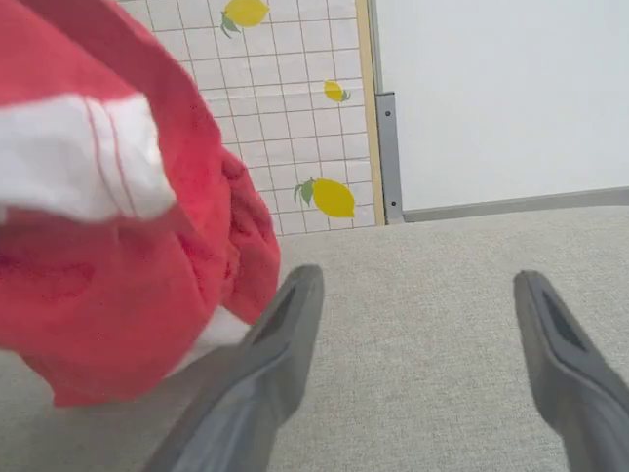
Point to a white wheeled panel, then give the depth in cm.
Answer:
[606, 34], 98.2 cm

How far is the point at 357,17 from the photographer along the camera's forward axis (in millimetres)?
847

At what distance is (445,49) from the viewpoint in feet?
3.36

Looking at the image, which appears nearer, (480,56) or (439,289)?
(439,289)

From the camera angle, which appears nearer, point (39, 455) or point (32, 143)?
point (32, 143)

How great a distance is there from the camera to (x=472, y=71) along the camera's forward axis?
103.9cm

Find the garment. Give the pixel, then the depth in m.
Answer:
[20, 179], 0.147 m

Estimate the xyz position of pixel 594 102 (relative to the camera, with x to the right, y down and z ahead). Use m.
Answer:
(0.661, -0.318, 1.048)

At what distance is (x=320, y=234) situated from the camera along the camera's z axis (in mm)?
466

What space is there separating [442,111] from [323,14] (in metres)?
0.38

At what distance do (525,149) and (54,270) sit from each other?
1131 millimetres

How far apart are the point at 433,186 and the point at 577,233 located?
77.0cm

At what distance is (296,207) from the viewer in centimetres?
100.7

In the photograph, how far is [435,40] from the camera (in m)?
1.02

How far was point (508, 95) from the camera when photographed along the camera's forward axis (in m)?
1.05

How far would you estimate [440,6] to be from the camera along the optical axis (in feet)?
3.24

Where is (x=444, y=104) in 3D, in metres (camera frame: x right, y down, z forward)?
(0.296, -0.302, 1.075)

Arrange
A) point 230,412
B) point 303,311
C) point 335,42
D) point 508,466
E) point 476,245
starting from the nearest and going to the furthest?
point 230,412, point 303,311, point 508,466, point 476,245, point 335,42

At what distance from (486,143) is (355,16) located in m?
0.46
